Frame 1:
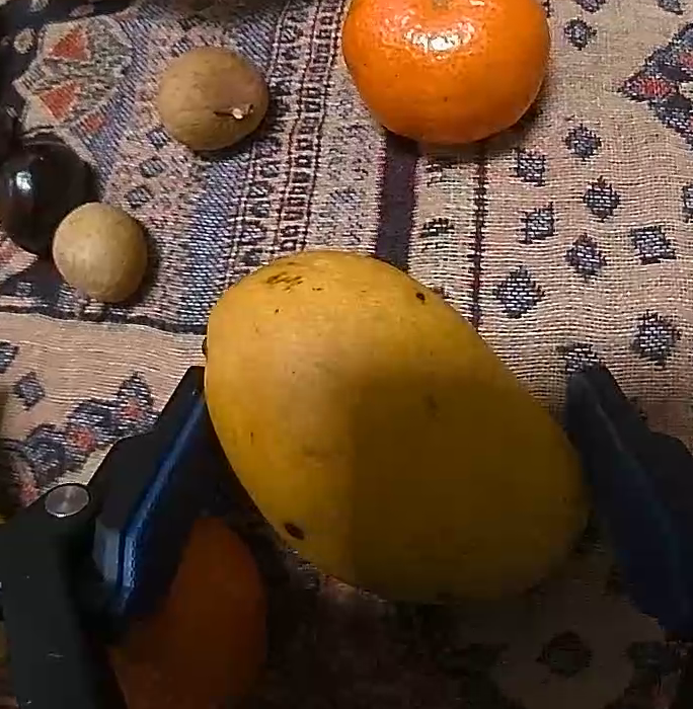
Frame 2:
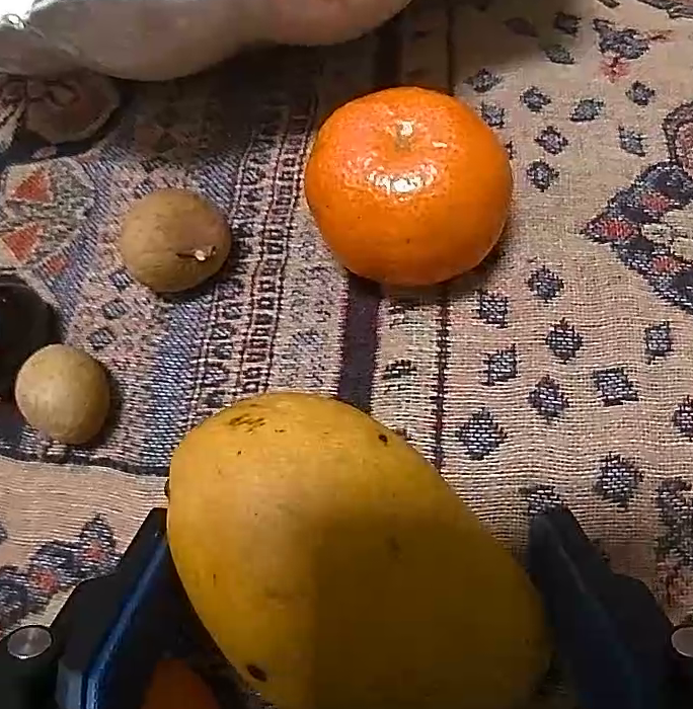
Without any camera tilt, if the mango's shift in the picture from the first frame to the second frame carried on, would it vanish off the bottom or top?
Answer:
Bottom.
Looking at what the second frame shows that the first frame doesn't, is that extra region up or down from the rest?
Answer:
Up.
